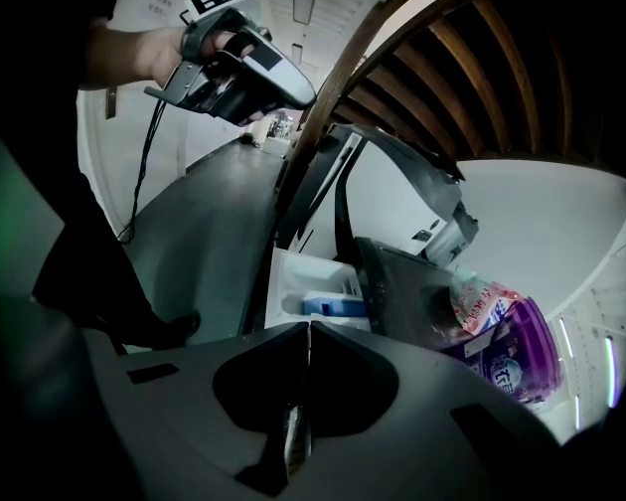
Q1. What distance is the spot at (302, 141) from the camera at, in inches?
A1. 46.4

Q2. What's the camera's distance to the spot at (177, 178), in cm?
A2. 122.3

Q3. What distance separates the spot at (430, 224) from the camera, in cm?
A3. 46.8

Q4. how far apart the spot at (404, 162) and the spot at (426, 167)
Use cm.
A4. 7.2

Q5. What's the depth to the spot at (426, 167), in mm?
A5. 355

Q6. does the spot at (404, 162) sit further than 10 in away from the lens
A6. Yes

